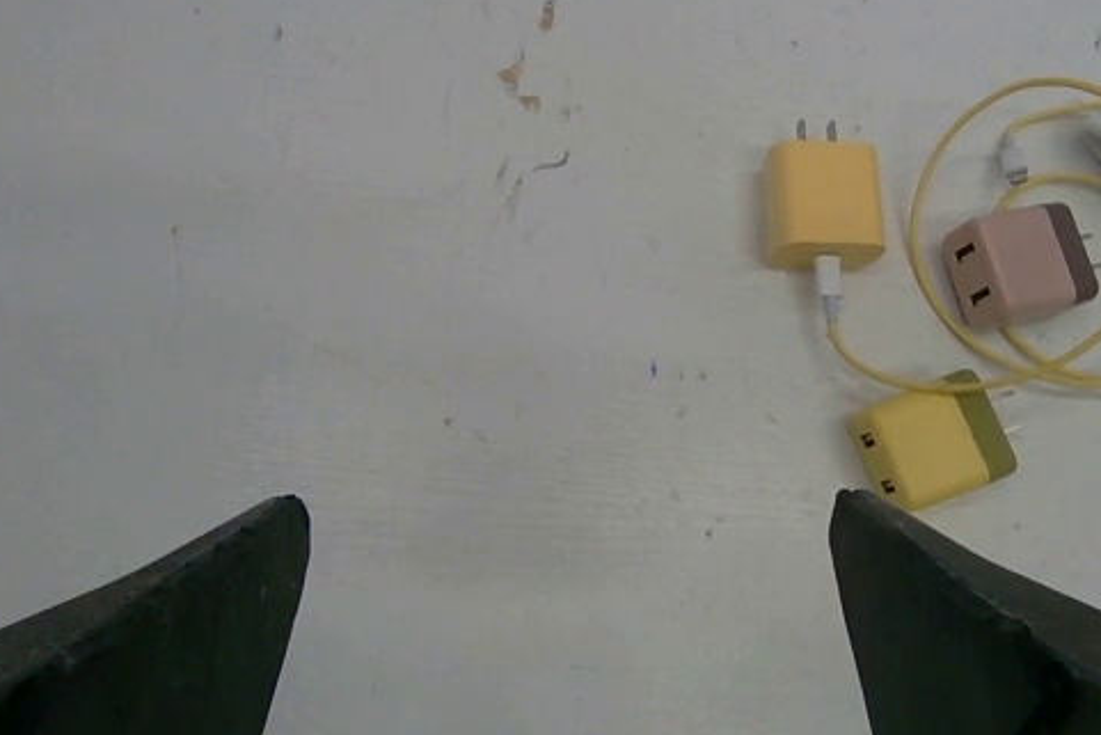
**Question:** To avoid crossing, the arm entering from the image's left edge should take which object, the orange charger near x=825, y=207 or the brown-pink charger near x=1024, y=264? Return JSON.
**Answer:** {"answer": "the orange charger"}

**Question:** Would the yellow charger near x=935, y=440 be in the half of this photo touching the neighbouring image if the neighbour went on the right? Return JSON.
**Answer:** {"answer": "yes"}

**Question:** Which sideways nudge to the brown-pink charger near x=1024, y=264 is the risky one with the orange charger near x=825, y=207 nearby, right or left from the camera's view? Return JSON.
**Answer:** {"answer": "left"}

